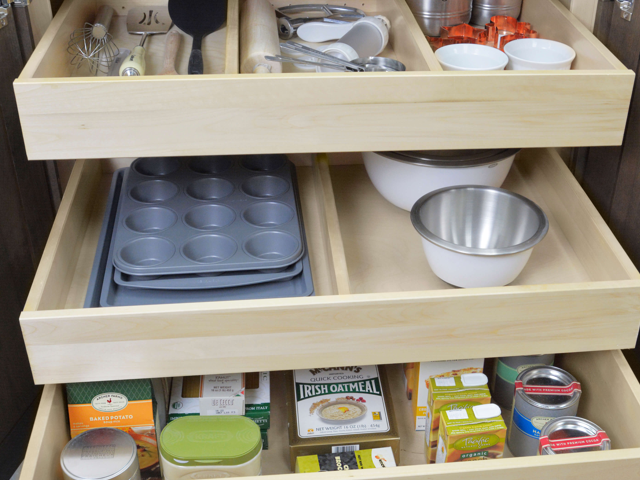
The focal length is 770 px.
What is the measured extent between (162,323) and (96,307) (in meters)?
0.12

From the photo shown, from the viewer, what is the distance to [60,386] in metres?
1.17

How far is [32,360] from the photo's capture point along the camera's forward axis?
1.06 m

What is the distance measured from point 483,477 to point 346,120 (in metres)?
0.51

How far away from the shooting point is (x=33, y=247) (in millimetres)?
1311

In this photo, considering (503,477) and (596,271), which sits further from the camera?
(596,271)

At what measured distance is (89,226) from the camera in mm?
1345

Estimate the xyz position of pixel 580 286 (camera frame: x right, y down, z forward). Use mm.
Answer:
(364, 65, 1058)

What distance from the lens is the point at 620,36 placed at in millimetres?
1205

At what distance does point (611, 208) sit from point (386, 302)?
1.68 ft

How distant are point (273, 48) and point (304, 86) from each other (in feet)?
0.70

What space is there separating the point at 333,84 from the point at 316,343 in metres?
0.35

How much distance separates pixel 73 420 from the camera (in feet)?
3.84

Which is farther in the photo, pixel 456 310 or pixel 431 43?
pixel 431 43

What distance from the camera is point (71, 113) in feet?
3.34

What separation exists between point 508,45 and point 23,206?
833 mm

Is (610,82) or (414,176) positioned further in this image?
(414,176)

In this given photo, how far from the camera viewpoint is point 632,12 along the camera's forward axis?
116 cm

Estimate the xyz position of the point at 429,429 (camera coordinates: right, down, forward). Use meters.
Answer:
(0.17, 0.29, 1.18)

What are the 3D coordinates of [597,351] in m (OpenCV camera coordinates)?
(0.44, 0.18, 1.20)

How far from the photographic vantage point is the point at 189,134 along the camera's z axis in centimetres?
105
